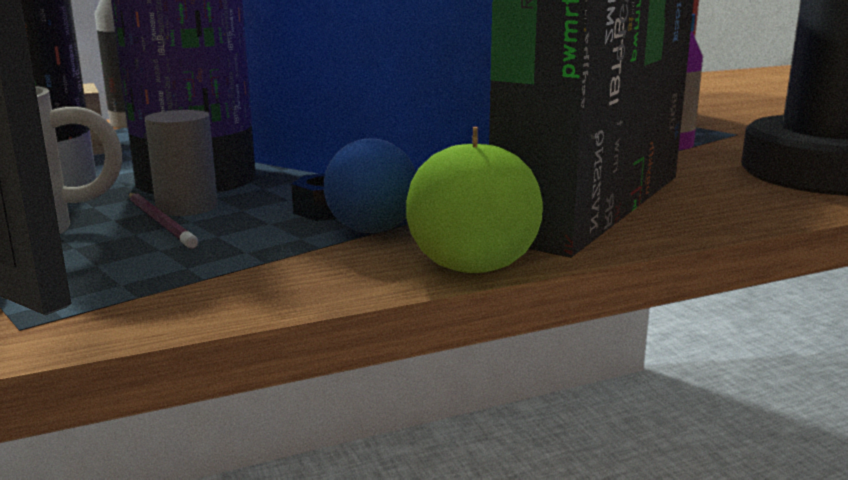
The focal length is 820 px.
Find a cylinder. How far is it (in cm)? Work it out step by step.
Location: (181, 162)
Edges: (176, 110), (186, 215)
Size in pixels = √((186 − 176)² + (215 − 110)²) = 105 px
Real size ≈ 6.9 cm
Depth = focal length × real size / size in pixels = 820 × 6.9 / 105 = 53.9 cm
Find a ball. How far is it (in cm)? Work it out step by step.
Location: (369, 185)
Edges: (357, 230), (378, 139)
Size in pixels = √((378 − 357)² + (230 − 139)²) = 93 px
Real size ≈ 5.4 cm
Depth = focal length × real size / size in pixels = 820 × 5.4 / 93 = 47.6 cm
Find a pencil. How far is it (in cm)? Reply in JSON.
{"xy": [165, 221], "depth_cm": 50.1}
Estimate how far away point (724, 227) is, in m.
0.507
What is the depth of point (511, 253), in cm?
41.7
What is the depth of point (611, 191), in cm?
49.2
